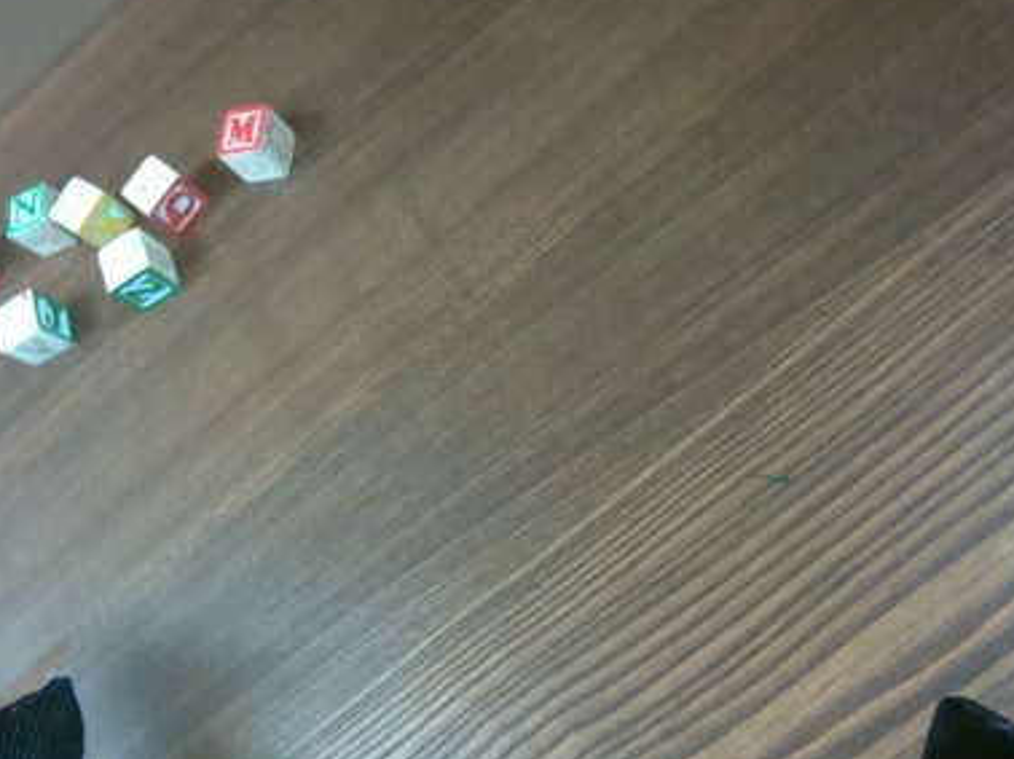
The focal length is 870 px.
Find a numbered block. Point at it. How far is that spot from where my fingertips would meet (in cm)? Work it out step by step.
Where the fingertips would meet: at (499, 737), depth ~ 9.5 cm
Numbered block: at (256, 138), depth ~ 48.4 cm
Ahead = object depth - fingertip depth = 48.4 - 9.5 = 38.9 cm
Right of the fingertips ~ -13.7 cm
Down from the fingertips ~ -19.1 cm
Straight-line distance = sqrt(ahead**2 + right**2 + down**2) = sqrt(38.9**2 + (-13.7)**2 + (-19.1)**2) = 45.5 cm
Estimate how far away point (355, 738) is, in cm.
39.7
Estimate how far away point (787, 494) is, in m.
0.367
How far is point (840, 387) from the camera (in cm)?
37.1
